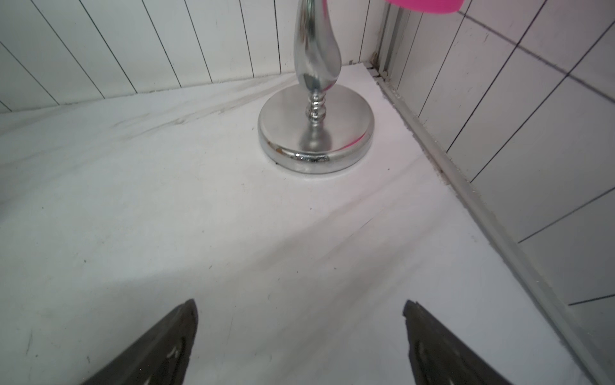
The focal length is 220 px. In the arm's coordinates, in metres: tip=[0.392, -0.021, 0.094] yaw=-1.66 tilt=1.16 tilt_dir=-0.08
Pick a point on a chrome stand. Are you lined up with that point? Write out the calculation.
Chrome stand: at (316, 133)
Spot straight below the gripper: (302, 342)
Gap right in the picture ≈ 0.017 m
Gap up in the picture ≈ 0.189 m
Picture right, in the arm's axes = (cos(yaw), sin(yaw)) = (cos(-1.66), sin(-1.66)) = (-0.089, -0.996)
Picture up, in the arm's axes = (-sin(yaw), cos(yaw)) = (0.996, -0.089)
Move = gap right × picture right + gap up × picture up = 0.017 × (-0.089, -0.996) + 0.189 × (0.996, -0.089) = (0.187, -0.034) m
Goal = tip + move = (0.392, -0.021) + (0.187, -0.034) = (0.579, -0.055) m
Length of the move = √(0.187² + (-0.034)²) = 0.190 m
Lined up (within 0.02 m)? 0.190 ≥ 0.02, so no
